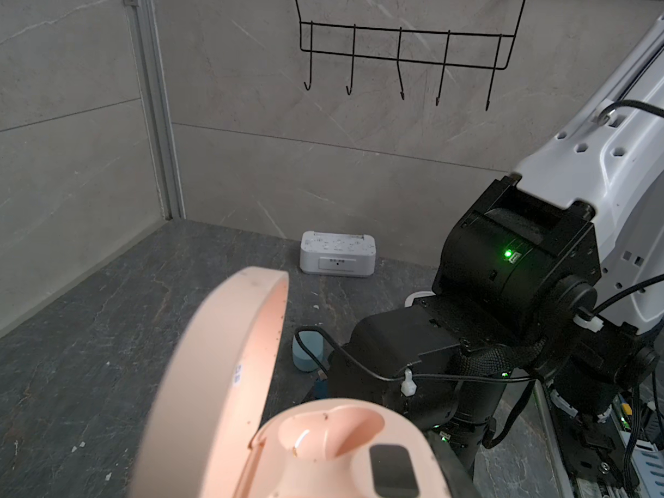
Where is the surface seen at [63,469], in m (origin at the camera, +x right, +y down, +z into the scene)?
(-0.263, 0.203, 0.364)

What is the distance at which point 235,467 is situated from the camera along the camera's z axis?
2.73 inches

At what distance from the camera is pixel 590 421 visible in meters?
0.418

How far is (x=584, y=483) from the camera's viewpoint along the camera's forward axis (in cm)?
37.2

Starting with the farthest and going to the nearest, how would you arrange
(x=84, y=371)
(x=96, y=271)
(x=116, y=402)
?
(x=96, y=271), (x=84, y=371), (x=116, y=402)

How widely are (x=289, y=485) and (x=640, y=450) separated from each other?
53.3 centimetres

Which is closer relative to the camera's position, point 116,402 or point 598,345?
point 598,345

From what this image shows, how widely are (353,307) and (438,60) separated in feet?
1.359

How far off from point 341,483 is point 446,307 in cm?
17.5

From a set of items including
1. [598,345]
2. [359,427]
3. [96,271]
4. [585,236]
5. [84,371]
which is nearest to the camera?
[359,427]

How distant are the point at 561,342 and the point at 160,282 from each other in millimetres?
594

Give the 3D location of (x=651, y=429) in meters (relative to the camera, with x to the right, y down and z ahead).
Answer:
(0.398, 0.209, 0.433)

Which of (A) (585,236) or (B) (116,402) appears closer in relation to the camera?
(A) (585,236)

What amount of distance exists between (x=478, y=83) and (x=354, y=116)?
8.77 inches

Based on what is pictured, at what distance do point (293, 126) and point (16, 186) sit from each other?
447mm

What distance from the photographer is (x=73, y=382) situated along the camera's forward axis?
1.478 ft

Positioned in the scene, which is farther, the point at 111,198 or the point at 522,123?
the point at 111,198

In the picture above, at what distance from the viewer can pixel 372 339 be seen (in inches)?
7.93

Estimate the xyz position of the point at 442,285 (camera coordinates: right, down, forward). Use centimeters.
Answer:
(7.3, 2.2, 23.7)

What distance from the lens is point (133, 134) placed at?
0.738 m

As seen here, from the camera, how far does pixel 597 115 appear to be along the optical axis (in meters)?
0.212

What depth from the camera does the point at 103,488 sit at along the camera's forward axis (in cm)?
35.1

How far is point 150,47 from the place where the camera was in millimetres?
717
